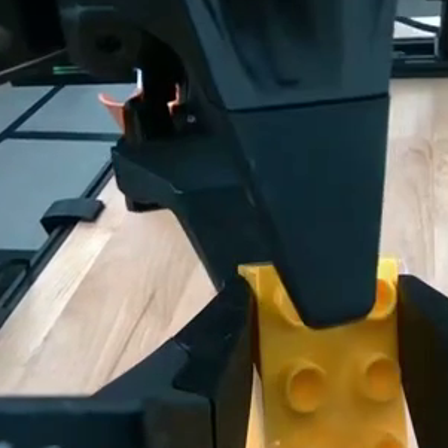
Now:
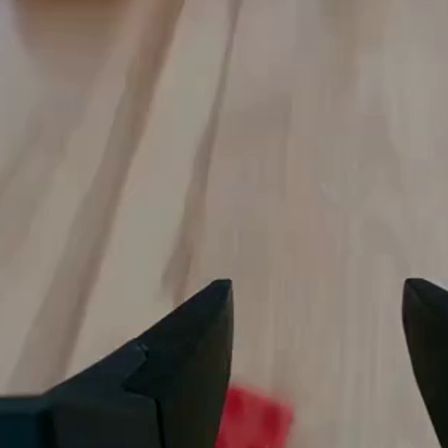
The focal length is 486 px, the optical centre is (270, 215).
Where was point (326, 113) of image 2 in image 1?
hidden
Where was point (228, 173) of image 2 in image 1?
hidden
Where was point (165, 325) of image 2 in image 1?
on the gripper
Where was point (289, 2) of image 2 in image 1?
hidden
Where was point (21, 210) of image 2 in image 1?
hidden
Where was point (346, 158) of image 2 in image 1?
hidden
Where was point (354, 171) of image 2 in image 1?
hidden
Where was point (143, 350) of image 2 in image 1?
on the gripper
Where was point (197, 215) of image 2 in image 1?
hidden
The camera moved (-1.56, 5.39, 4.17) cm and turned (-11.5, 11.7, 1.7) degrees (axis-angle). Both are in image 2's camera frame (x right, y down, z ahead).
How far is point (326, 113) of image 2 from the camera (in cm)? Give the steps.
Match in image 1: hidden, so can't triangulate
Estimated depth ≈ 32.0 cm
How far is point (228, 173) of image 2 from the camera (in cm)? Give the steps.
Match in image 1: hidden, so can't triangulate
Estimated depth ≈ 29.1 cm
